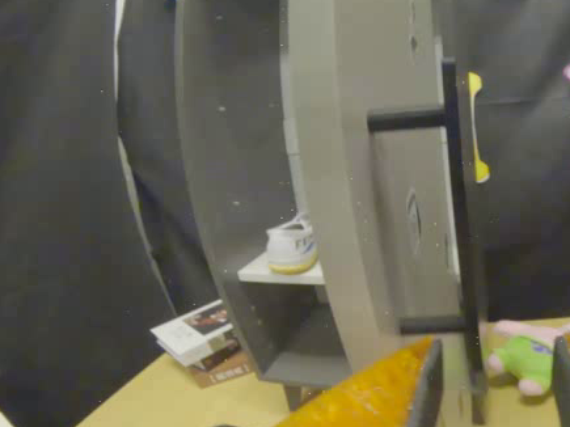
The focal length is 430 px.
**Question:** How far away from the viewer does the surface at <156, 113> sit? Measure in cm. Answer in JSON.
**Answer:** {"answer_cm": 98.2}

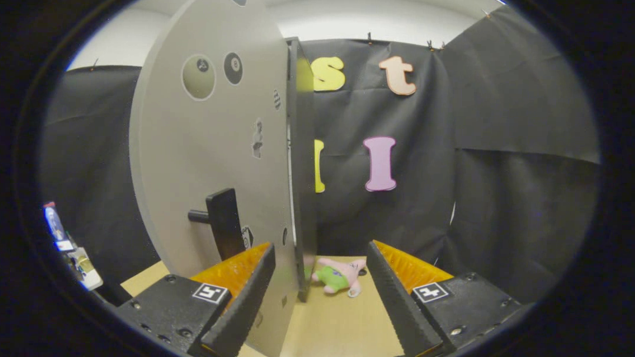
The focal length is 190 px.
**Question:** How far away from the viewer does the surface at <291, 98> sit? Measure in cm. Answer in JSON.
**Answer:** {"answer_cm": 41.4}

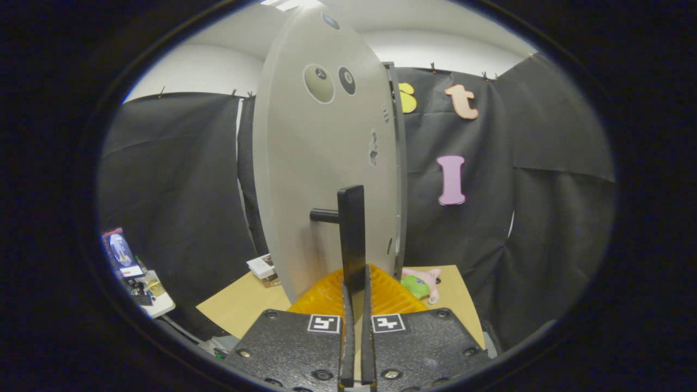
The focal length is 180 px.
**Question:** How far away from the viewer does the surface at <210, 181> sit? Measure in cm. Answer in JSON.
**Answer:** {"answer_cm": 71.9}

